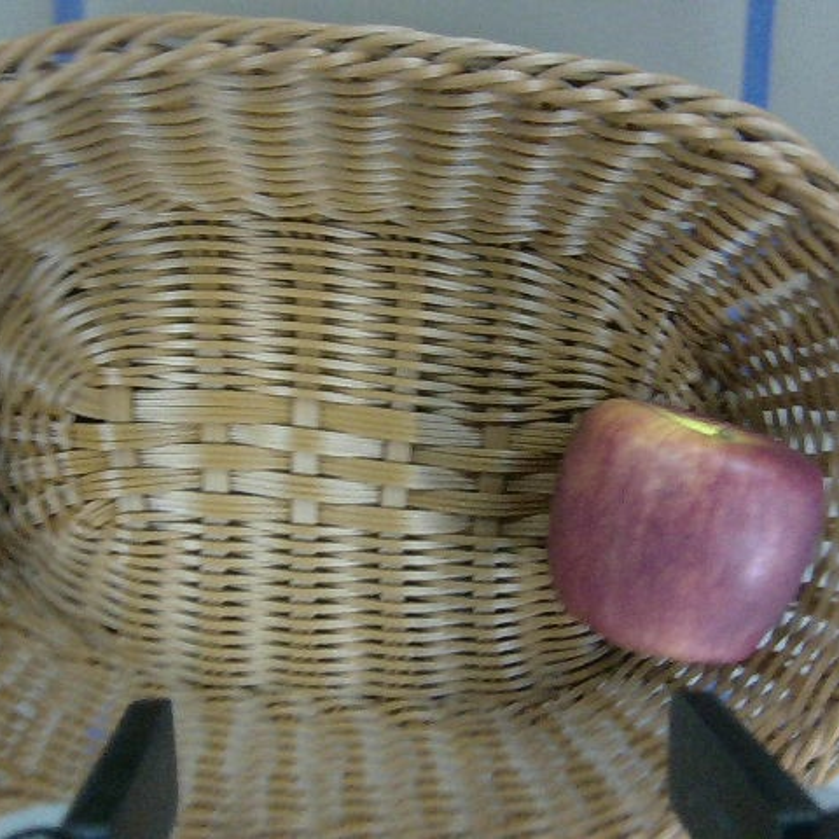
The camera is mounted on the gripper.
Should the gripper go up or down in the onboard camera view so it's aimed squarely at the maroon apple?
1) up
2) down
1
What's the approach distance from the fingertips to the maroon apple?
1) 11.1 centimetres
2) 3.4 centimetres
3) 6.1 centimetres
3
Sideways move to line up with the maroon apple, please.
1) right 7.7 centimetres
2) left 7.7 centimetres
1
